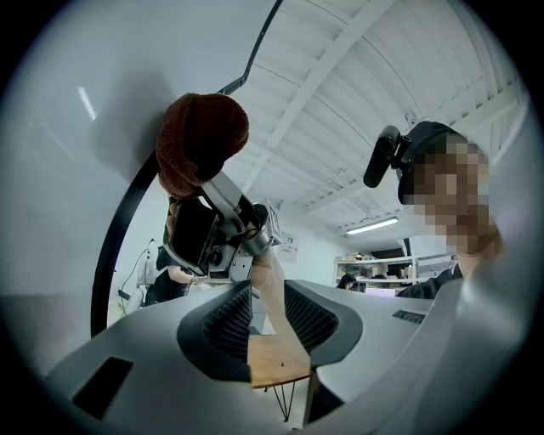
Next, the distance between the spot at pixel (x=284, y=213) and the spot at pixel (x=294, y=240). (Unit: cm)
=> ~60.6 cm
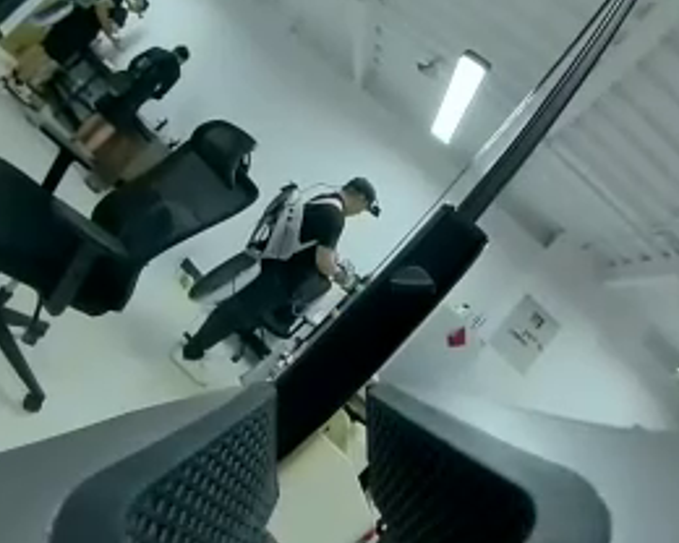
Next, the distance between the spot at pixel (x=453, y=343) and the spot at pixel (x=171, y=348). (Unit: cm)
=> ~203.0 cm
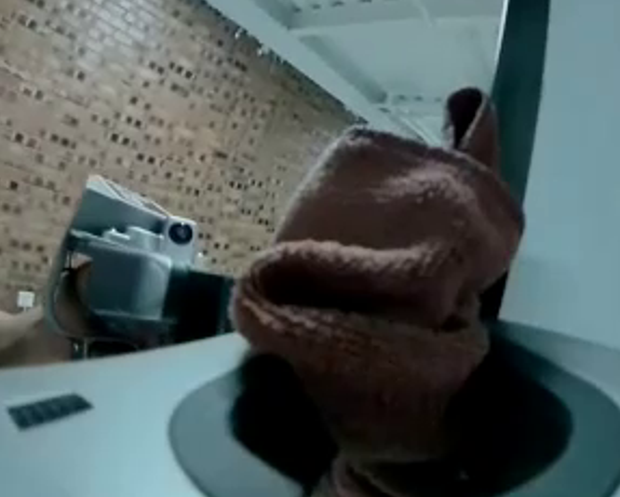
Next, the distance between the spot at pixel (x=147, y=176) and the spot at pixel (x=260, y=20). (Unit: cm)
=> ~135.2 cm
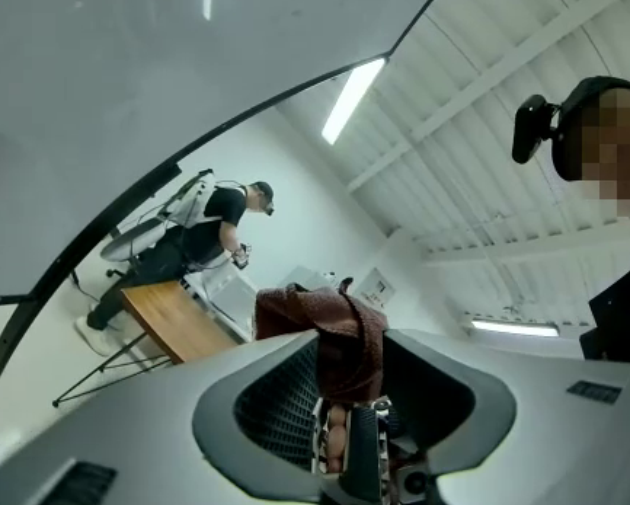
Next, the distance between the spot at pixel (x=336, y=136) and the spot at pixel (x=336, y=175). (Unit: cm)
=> ~96.5 cm
